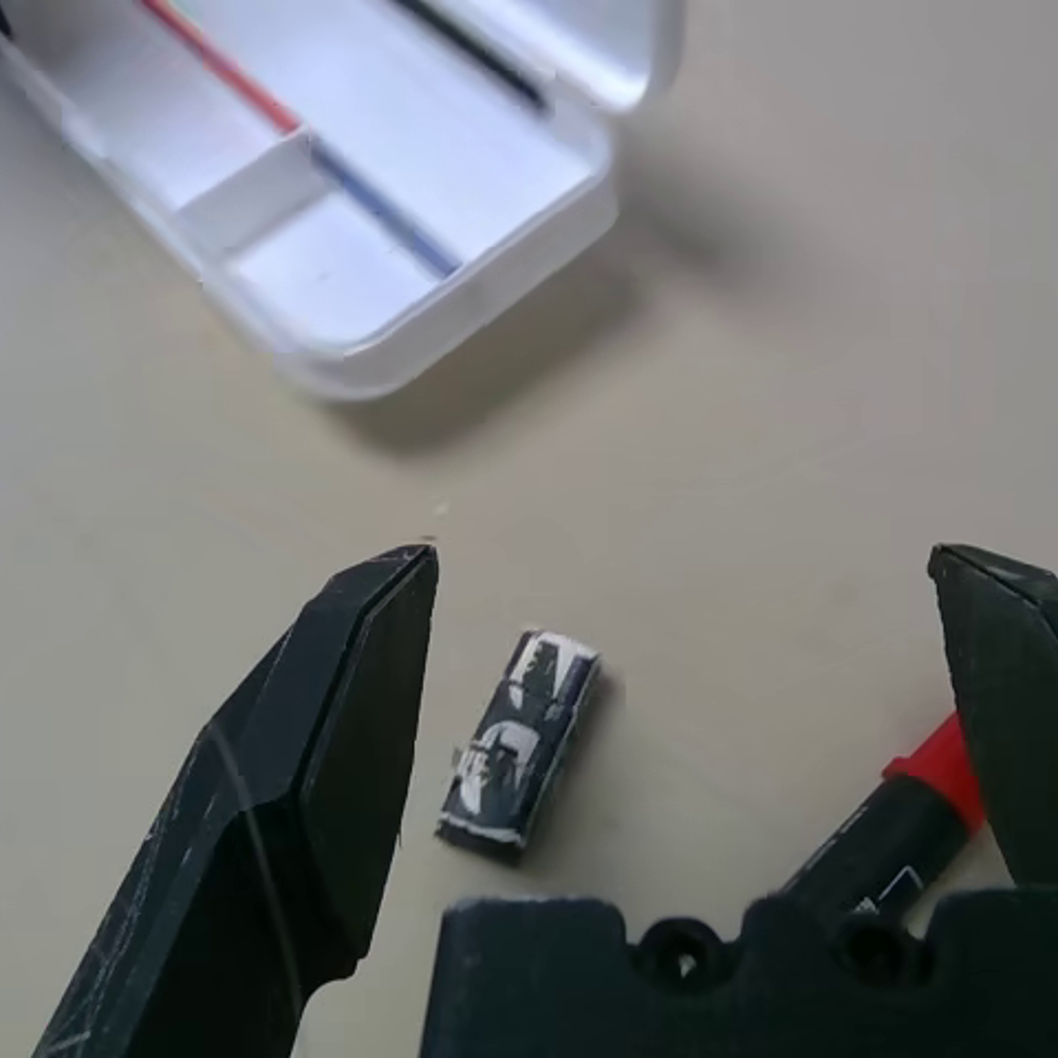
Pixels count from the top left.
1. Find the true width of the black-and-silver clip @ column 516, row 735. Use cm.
It measures about 1.7 cm.
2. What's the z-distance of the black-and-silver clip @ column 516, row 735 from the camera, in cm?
The depth is 15.9 cm.
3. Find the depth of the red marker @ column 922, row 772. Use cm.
That's 16.0 cm.
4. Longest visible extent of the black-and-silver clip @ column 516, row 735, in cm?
close to 4.1 cm
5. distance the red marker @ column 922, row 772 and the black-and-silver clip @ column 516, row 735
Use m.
Somewhere around 0.075 m.
